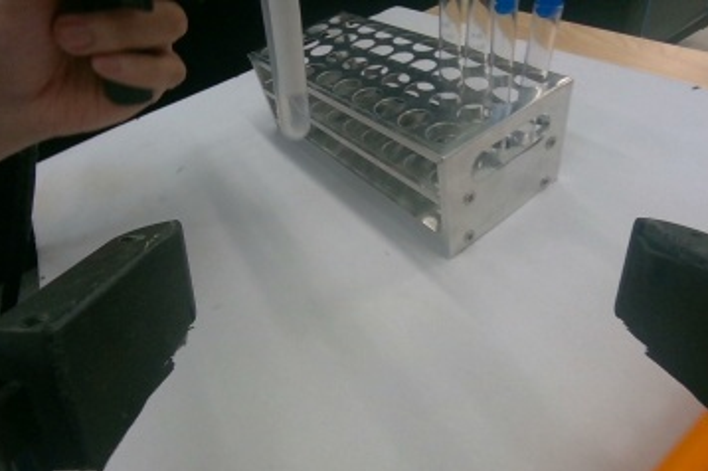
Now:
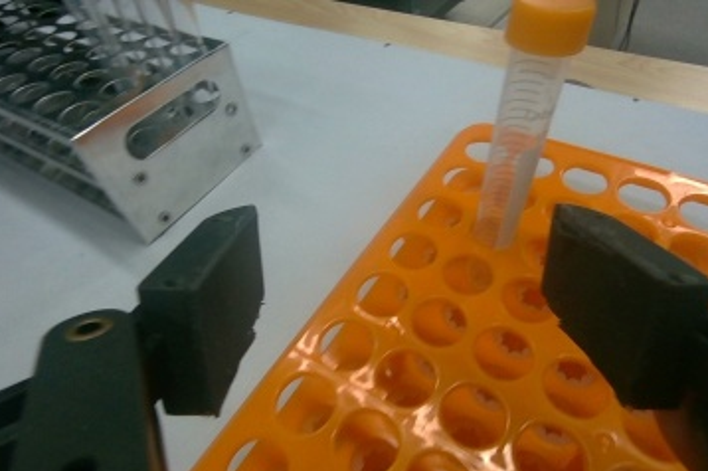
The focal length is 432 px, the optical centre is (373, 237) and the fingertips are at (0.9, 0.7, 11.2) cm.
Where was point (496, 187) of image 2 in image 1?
out of view
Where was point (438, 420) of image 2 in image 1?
out of view
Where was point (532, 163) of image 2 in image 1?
out of view
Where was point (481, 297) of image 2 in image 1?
out of view
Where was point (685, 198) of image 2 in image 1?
out of view
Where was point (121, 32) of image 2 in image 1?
[457, 57]
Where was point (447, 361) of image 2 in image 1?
out of view
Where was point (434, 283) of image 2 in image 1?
out of view
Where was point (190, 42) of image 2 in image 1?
[536, 75]
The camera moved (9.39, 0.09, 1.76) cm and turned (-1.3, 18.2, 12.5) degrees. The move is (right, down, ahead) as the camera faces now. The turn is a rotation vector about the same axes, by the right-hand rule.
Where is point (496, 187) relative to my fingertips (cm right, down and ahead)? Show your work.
Match in image 1: out of view, so can't triangulate
Estimated depth ≈ 14.7 cm
Right of the camera = (x − centre x) × depth ÷ focal length = (496 − 373) × 14.7 ÷ 432 = 4.2 cm
Down from the camera = (y − centre y) × depth ÷ focal length = (187 − 237) × 14.7 ÷ 432 = -1.7 cm
Offset = (right, down, depth) − fingertips = (4.2, -1.7, 14.7) − (0.9, 0.7, 11.2) = (3.3, -2.4, 3.5) cm
Would the fingertips close on that exact spot? no
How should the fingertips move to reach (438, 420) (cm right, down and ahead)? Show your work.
Match in image 1: out of view, so can't triangulate
Estimated depth ≈ 12.3 cm
Right of the camera = (x − centre x) × depth ÷ focal length = (438 − 373) × 12.3 ÷ 432 = 1.9 cm
Down from the camera = (y − centre y) × depth ÷ focal length = (420 − 237) × 12.3 ÷ 432 = 5.2 cm
Offset = (right, down, depth) − fingertips = (1.9, 5.2, 12.3) − (0.9, 0.7, 11.2) = (1.0, 4.5, 1.1) cm
Would the fingertips close on that exact spot? no
